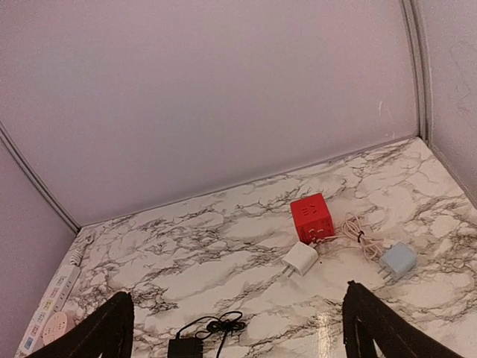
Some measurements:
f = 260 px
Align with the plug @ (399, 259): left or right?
Hmm, right.

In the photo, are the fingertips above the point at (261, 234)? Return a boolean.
False.

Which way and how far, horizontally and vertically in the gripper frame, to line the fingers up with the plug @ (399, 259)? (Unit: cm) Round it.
Move the gripper 23 centimetres right and 14 centimetres down.

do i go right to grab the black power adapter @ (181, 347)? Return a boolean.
False

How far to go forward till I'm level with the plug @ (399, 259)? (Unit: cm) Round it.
15 centimetres from the fingertips.

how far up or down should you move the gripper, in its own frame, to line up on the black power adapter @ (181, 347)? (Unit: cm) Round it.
Shift 29 centimetres down.

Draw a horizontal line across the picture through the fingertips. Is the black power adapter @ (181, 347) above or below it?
The black power adapter @ (181, 347) appears below the fingertips in the picture.

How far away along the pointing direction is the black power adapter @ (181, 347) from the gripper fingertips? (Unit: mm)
That'd be 120 millimetres.

